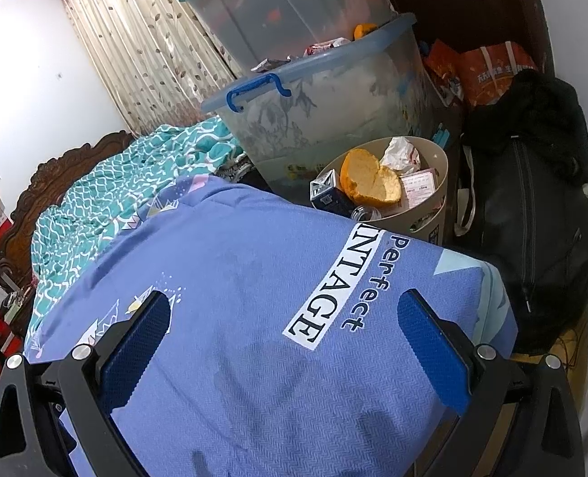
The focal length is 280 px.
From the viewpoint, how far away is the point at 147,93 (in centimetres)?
164.5

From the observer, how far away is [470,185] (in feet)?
1.88

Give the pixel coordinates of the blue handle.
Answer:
(259,82)

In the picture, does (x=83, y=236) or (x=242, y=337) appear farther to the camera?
(x=83, y=236)

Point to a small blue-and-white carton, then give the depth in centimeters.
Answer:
(331, 195), 38.6 centimeters

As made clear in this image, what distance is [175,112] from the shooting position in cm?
166.1

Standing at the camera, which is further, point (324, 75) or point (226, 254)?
point (324, 75)

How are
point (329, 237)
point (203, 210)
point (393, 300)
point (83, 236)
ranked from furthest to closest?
1. point (83, 236)
2. point (203, 210)
3. point (329, 237)
4. point (393, 300)

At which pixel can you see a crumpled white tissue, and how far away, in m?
(401, 155), 0.395 m

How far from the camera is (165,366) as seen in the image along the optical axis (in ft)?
0.84

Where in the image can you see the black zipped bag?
[528, 209]

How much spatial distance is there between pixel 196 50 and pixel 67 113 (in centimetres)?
152.1

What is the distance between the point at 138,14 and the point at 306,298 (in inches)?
77.35

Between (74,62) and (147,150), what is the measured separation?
147.4 centimetres

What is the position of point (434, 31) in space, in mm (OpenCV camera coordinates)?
(590, -827, 793)

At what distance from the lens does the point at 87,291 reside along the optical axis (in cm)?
52.1

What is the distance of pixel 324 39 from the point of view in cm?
42.7

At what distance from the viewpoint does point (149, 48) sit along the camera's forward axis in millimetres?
1299

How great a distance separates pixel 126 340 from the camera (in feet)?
0.24

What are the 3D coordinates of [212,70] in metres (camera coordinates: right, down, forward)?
(-0.447, -0.920, 1.284)

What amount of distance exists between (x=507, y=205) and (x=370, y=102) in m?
0.37
